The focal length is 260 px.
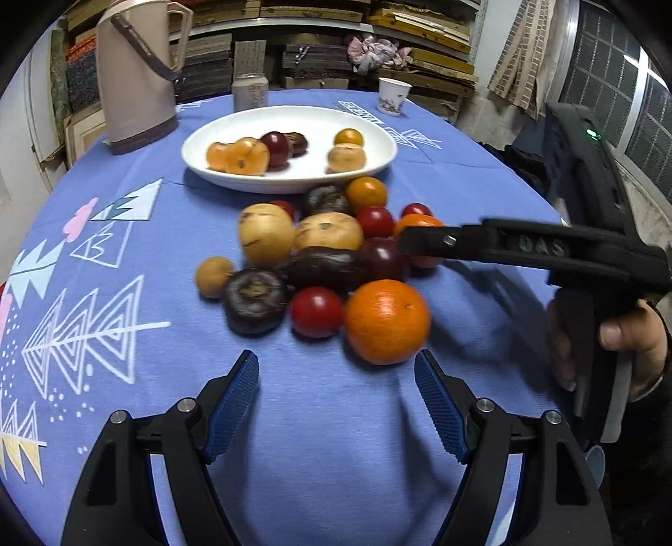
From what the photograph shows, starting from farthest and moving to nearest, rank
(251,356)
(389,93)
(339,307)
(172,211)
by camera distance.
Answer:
(389,93) → (172,211) → (339,307) → (251,356)

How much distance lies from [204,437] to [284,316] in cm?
10.2

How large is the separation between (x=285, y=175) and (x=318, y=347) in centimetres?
18.6

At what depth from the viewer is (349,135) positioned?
26.3cm

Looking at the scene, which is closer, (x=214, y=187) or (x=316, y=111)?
(x=214, y=187)

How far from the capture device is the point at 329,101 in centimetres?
50.0

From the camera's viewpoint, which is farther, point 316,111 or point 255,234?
point 316,111

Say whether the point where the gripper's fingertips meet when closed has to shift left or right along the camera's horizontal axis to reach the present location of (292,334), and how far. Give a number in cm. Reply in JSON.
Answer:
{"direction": "left", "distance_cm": 2.7}

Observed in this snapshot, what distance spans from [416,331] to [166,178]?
32.0cm

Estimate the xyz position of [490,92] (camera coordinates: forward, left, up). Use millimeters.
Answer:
(1104, -1003, 1264)

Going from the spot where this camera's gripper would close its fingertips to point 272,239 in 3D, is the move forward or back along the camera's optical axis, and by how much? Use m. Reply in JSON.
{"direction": "forward", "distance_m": 0.022}

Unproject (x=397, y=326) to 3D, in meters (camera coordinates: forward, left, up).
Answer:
(0.123, -0.029, -0.020)

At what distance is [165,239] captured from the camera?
0.189 m

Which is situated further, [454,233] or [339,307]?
[339,307]

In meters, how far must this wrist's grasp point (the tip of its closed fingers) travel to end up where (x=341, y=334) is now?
0.027

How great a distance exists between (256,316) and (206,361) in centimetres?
4.3

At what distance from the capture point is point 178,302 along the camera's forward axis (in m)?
0.155

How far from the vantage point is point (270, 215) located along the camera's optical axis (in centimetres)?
15.4

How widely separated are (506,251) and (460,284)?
0.105 metres

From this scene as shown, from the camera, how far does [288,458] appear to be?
0.357 ft

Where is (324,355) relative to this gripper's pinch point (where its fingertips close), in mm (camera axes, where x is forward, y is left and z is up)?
(17, 8, -6)

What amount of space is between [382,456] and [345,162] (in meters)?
0.244

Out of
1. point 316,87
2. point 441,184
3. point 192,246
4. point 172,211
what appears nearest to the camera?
point 192,246

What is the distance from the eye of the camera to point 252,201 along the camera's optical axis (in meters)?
0.228

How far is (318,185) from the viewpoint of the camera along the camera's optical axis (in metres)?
0.205

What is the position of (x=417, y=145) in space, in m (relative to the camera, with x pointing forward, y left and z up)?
(0.373, -0.134, 0.236)

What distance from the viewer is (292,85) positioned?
1.070 metres
